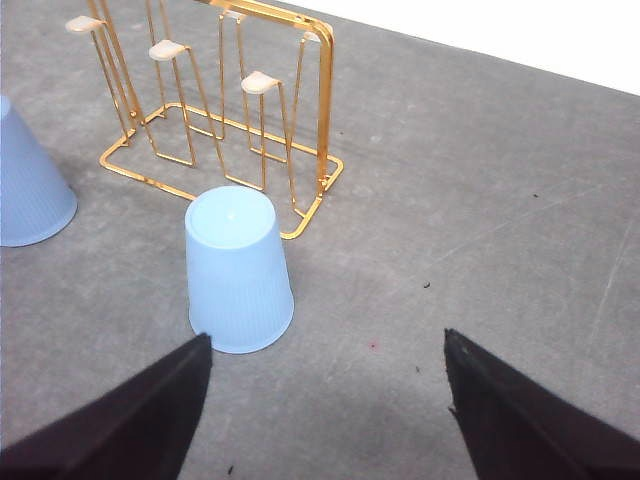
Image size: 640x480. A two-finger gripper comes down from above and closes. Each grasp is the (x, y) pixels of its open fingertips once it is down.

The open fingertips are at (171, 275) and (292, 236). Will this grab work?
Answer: Yes

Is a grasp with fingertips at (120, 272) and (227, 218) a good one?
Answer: No

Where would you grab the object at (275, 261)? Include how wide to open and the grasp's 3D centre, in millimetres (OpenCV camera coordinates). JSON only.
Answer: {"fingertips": [[170, 265], [296, 247]], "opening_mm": 84, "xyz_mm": [-63, 12, 305]}

